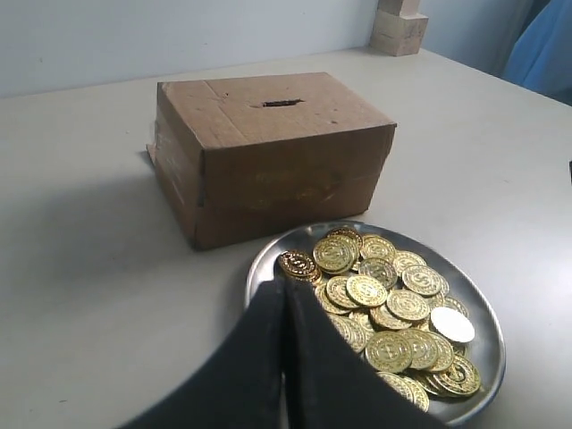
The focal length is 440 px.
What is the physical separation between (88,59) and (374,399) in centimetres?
66.7

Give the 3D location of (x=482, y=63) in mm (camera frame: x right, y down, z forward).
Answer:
(655, -437, 1475)

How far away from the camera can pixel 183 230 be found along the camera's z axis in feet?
1.334

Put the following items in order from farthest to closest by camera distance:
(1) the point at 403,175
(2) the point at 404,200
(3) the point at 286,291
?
(1) the point at 403,175, (2) the point at 404,200, (3) the point at 286,291

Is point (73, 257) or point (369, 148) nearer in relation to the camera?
point (73, 257)

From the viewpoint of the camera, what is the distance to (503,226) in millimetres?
487

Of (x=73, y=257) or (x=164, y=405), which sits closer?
(x=164, y=405)

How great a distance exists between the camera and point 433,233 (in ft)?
1.511

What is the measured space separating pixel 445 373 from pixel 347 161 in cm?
19.4

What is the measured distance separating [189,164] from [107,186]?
14.3cm

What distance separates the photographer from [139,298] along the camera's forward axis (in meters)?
0.343

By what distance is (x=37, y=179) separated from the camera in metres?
0.451

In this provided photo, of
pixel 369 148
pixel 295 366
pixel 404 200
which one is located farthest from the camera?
pixel 404 200

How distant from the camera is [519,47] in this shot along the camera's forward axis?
1.956 metres

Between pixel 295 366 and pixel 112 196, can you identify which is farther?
pixel 112 196

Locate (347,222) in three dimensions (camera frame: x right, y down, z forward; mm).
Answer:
(62, 27, 437)

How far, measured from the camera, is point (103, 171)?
0.475 m

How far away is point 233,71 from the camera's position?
0.768 meters

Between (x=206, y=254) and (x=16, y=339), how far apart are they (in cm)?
15.1

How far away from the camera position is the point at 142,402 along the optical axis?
27.9cm

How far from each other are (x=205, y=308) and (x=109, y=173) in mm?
212

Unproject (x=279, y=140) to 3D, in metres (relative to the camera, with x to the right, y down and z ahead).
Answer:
(-0.005, -0.044, 0.360)

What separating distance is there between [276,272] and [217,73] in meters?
0.474
